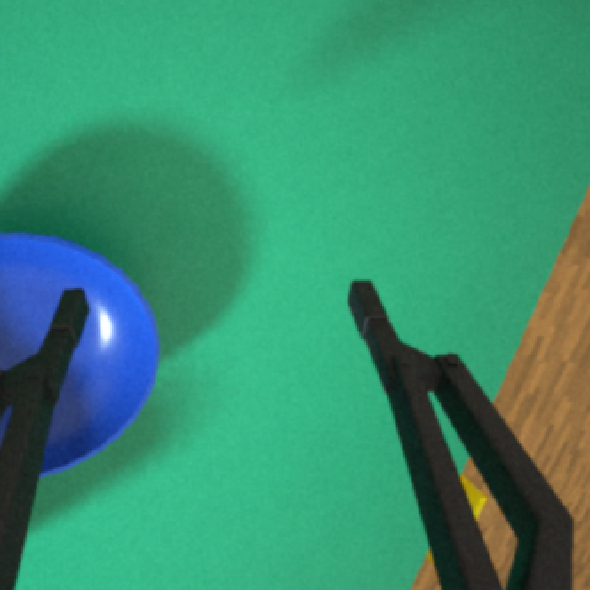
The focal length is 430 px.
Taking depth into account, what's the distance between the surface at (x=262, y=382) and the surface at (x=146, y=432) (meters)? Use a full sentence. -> The 3D distance between the surface at (x=262, y=382) and the surface at (x=146, y=432) comes to 0.094 meters.
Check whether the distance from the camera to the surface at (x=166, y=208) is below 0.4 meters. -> yes
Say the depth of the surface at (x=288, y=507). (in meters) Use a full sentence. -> Measured from the camera, the surface at (x=288, y=507) is 0.416 meters away.
